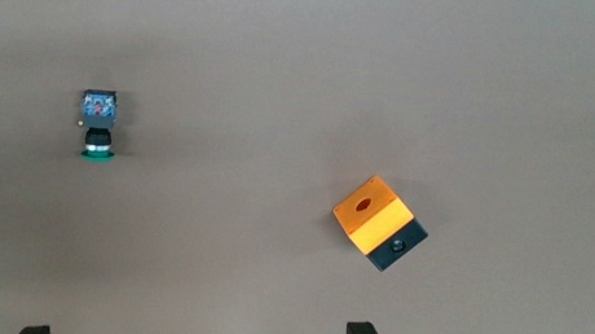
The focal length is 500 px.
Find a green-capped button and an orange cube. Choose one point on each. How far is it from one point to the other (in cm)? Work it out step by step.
Green-capped button: pixel (97, 126), depth ≈ 56.0 cm
Orange cube: pixel (375, 220), depth ≈ 56.8 cm
Offset across the image ≈ 33.1 cm
Depth offset = 56.8 − 56.0 = 0.8 cm
Total distance = √(offset across the image² + depth offset²) = √(33.1² + 0.8²) = 33.1 cm
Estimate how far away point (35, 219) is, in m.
0.617
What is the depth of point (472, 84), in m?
0.607
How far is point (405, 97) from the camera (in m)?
0.606
